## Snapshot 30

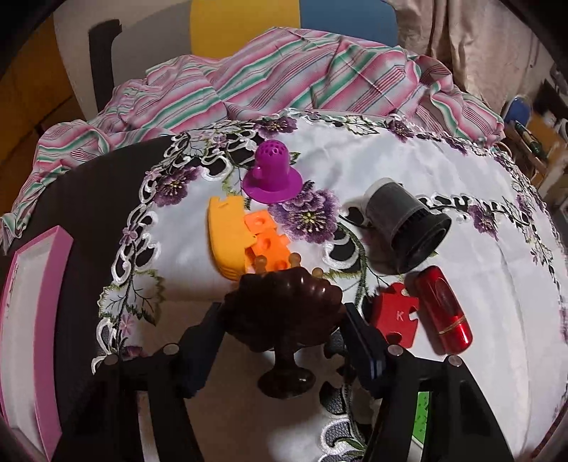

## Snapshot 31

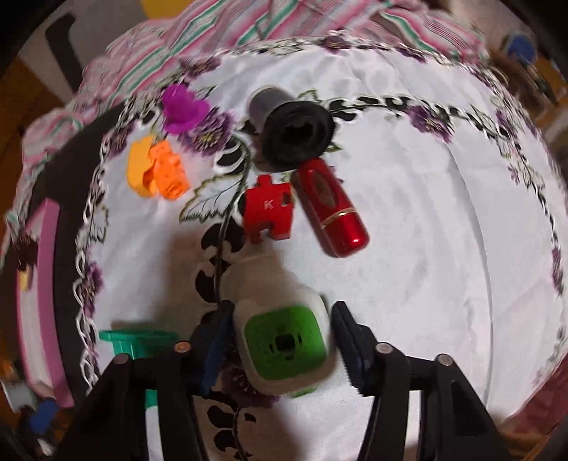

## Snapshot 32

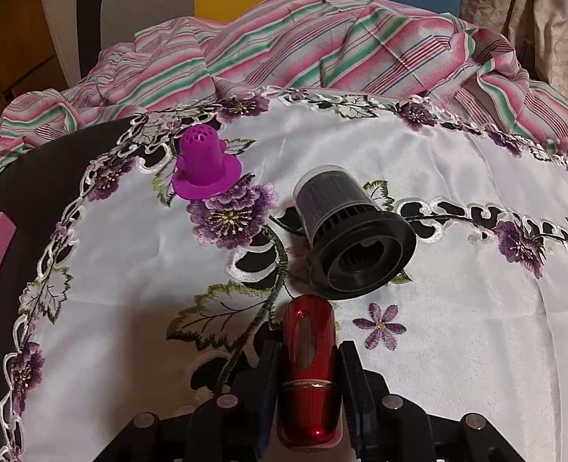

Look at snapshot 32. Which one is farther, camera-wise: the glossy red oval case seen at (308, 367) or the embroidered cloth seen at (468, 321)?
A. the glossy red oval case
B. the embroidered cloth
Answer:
B
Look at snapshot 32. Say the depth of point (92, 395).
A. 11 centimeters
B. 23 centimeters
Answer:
A
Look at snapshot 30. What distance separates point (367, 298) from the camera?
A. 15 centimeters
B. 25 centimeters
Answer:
A
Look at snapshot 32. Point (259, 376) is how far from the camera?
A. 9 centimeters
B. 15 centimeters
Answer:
A
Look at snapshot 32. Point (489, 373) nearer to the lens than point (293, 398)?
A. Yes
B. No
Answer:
B
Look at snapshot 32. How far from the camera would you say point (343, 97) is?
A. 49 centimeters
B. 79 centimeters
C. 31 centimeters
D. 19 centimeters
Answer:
C
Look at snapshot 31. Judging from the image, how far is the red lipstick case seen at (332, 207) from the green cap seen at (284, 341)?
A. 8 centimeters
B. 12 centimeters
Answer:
A
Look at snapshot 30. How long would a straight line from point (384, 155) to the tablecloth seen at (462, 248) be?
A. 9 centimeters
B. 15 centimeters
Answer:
B
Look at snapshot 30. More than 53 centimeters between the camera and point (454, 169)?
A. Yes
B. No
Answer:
B
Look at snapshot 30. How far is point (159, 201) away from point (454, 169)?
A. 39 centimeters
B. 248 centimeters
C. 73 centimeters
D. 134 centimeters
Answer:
A
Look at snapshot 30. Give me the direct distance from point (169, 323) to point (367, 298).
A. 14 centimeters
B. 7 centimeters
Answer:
A
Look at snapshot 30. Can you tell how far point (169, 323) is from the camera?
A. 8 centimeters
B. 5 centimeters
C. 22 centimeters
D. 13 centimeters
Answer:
D
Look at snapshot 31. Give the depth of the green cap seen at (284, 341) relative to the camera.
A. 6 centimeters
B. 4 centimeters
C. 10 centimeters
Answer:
C
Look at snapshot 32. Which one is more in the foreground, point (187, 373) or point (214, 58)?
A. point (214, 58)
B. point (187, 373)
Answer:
B
